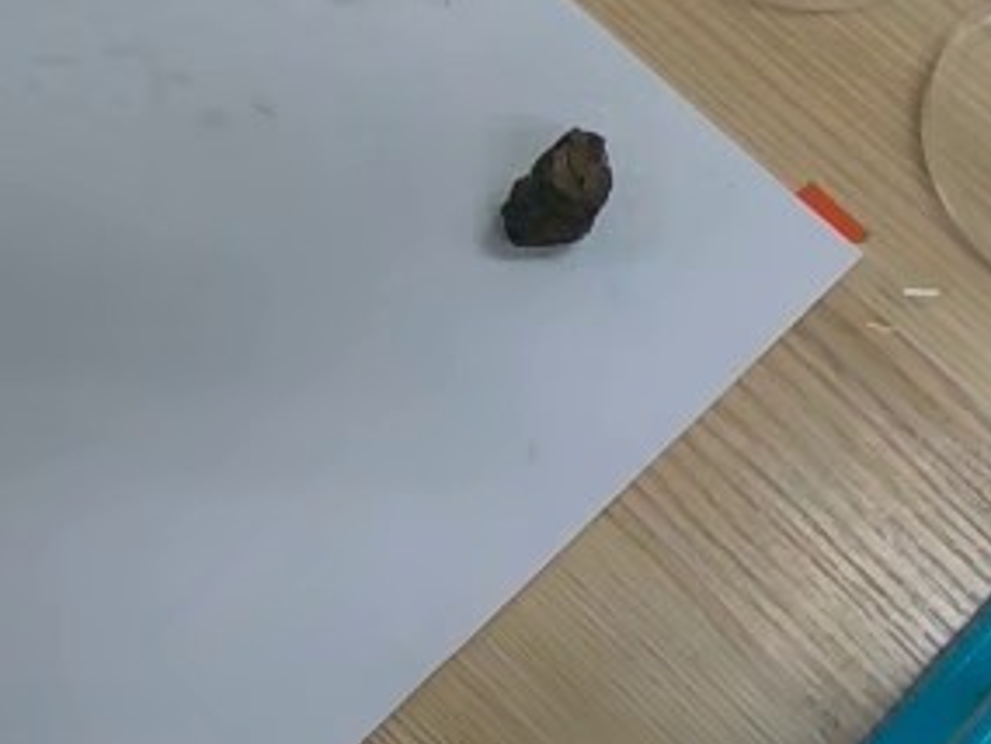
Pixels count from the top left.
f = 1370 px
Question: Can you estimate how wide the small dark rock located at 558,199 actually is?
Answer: About 19 mm across.

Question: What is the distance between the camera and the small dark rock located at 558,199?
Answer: About 298 mm.

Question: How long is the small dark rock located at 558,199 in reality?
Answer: 28 mm or so.

